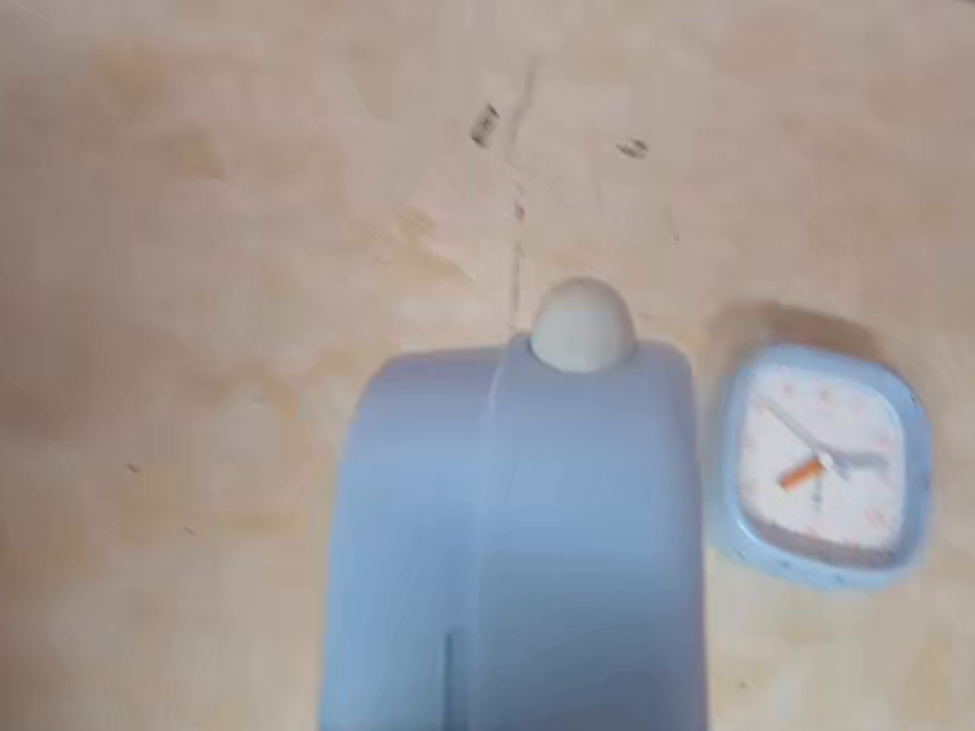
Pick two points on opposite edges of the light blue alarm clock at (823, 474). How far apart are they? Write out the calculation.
Physical span: about 9.6 cm
Edge pixels: (811, 585), (836, 355)
Span in the image = sqrt((836 - 811)^2 + (585 - 355)^2) = 231 px
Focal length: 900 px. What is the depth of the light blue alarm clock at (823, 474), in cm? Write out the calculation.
Distance from the camera = focal length * physical span / span in the image = 900 * 9.6 / 231 = 37.4 cm
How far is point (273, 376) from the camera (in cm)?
40.8
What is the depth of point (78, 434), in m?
0.388
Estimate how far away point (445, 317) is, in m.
0.428
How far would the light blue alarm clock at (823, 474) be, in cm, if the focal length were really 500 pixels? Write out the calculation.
Distance from the camera = focal length * physical span / span in the image = 500 * 9.6 / 231 = 20.8 cm
